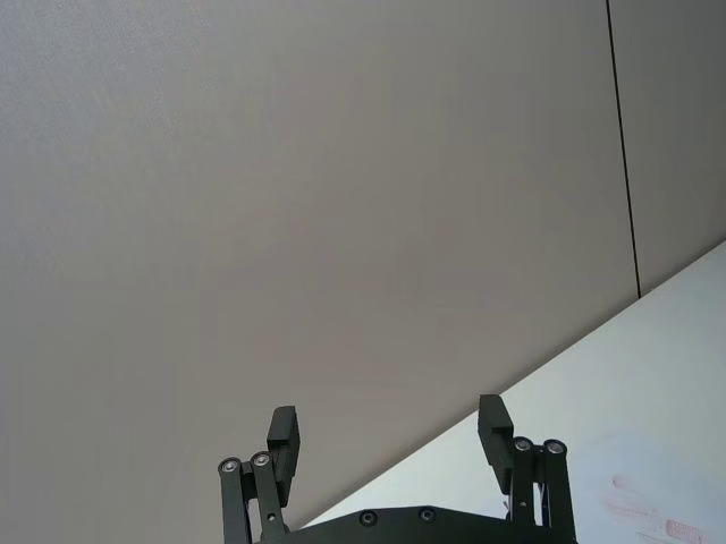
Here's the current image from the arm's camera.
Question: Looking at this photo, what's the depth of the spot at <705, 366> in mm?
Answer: 402

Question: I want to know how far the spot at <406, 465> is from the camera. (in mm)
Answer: 385

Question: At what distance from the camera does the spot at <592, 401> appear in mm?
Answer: 398

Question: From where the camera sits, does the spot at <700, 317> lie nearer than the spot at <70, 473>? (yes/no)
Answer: No

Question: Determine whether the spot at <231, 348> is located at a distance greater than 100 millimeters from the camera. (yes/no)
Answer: Yes

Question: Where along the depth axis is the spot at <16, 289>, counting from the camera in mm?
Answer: 245

